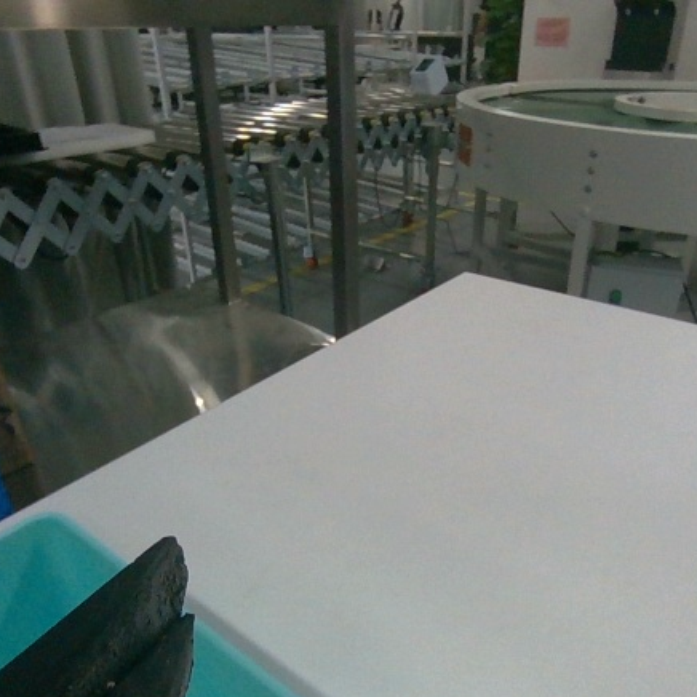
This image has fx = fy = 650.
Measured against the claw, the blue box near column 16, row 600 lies left.
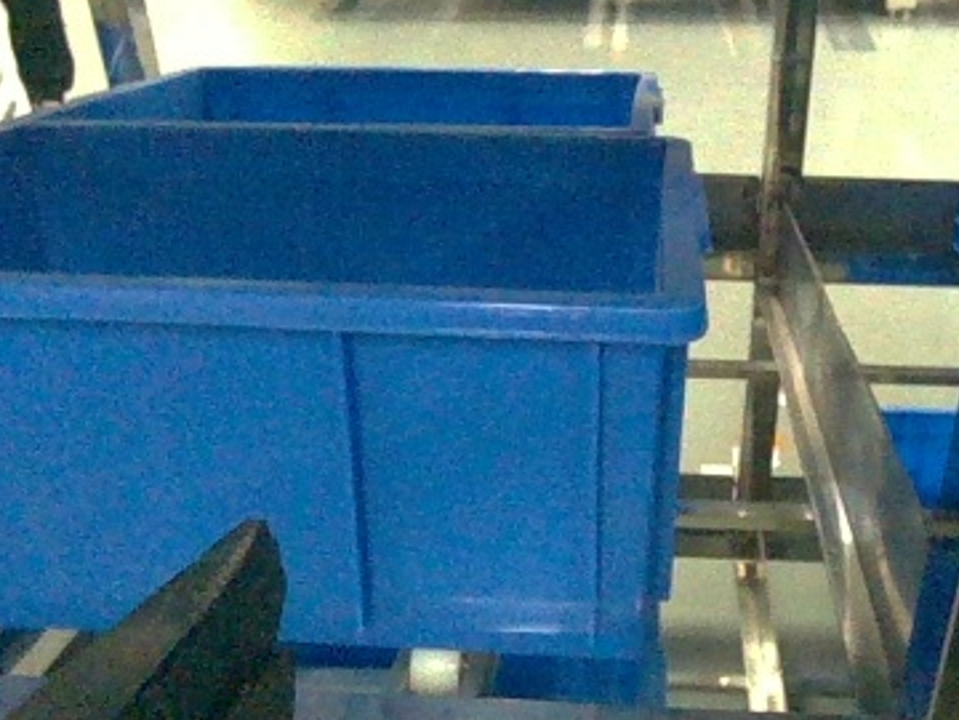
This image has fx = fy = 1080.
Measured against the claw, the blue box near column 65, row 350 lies left.
